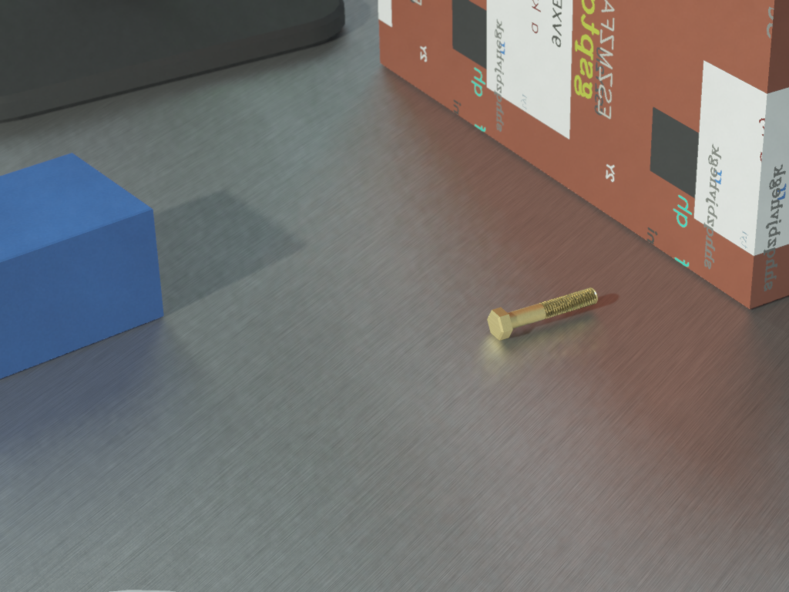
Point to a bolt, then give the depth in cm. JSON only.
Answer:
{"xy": [538, 312], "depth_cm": 54.0}

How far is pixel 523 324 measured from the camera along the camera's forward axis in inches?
21.24

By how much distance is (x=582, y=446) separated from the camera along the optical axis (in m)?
0.492

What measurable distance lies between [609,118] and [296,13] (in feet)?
0.605

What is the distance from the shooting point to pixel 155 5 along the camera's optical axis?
2.419ft

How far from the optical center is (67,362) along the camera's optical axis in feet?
1.750

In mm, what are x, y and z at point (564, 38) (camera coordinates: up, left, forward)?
(80, -53, 593)

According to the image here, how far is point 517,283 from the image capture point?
56.5 centimetres

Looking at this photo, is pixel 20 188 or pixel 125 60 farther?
pixel 125 60

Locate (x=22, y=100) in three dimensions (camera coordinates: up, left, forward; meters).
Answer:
(0.069, 0.131, 0.669)

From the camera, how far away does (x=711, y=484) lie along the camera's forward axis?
0.476m

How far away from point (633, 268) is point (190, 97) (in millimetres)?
196

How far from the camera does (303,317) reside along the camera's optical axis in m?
0.552

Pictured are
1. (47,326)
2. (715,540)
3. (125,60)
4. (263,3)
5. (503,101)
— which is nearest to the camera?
(715,540)

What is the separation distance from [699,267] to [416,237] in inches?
3.49

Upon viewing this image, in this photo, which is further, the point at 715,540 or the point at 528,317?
the point at 528,317

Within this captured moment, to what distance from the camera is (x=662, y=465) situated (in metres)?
0.484

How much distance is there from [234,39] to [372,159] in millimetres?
98
